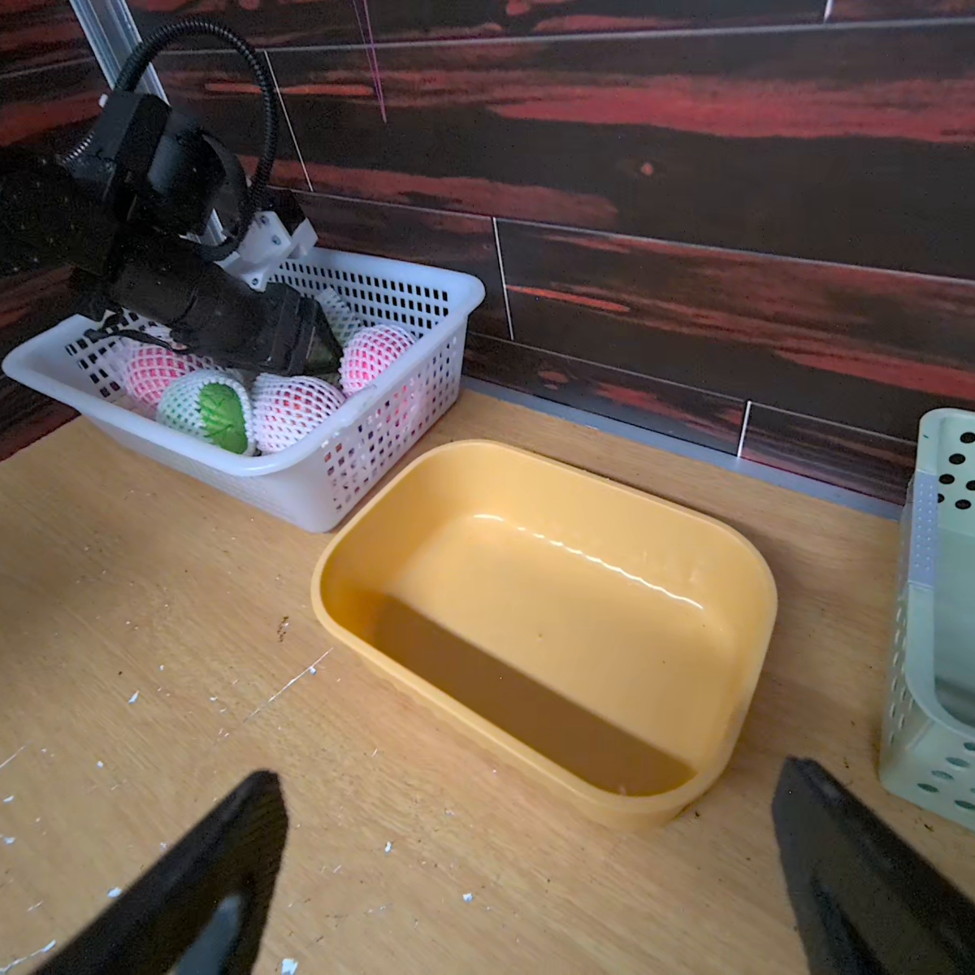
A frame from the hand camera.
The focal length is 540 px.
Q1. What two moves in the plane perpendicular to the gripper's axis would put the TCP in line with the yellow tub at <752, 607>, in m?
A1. right 0.124 meters, down 0.101 meters

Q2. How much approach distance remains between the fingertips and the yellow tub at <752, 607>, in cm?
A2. 17.6 centimeters

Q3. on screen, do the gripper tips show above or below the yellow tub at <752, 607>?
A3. below

